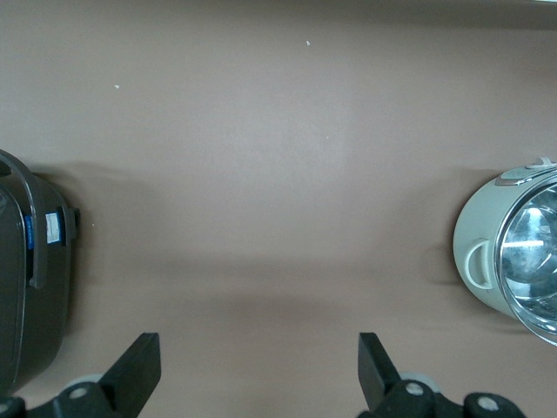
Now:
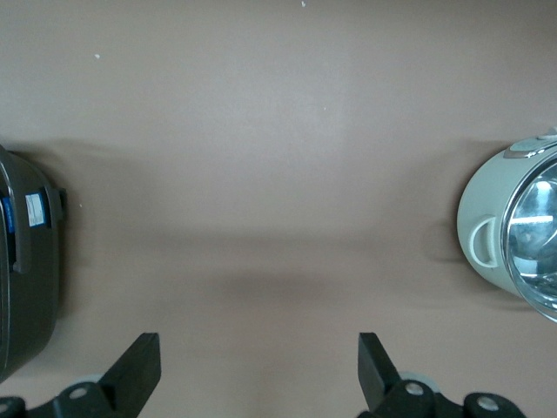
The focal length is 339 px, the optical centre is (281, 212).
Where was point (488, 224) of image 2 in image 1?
[482, 247]
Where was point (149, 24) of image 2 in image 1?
[166, 59]
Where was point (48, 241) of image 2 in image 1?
[62, 258]
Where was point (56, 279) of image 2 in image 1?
[66, 296]
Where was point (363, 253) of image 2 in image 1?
[363, 275]
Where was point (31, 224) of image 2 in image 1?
[49, 241]
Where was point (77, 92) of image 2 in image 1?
[96, 119]
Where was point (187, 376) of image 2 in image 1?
[189, 396]
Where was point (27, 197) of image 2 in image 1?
[46, 215]
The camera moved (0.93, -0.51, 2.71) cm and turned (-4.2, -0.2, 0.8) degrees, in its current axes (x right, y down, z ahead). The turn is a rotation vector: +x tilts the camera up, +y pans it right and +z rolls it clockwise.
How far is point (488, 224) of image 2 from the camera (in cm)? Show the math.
Same point in image 1: (482, 247)
Lens distortion: small
Without the rotation = (482, 247) rotated by (4.2, 0.2, -0.8) degrees = (483, 219)
Shift in x = 483 - 488 = -5 px, too small to triangulate
Depth by eye ≈ 45.9 cm
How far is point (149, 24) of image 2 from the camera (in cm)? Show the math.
Same point in image 1: (166, 59)
Lens distortion: small
Without the rotation = (166, 59) rotated by (4.2, 0.2, -0.8) degrees = (161, 30)
Shift in x = 161 - 149 = 12 px
Pixels from centre = 161 - 281 = -120 px
Depth = (focal length · move right - pixels from centre · move ahead) / shift = (339 · 0.93 - (-120) · 2.71) / 12 = (315.27 - (-325.2)) / 12 = 640.47 / 12 = 53.4 cm
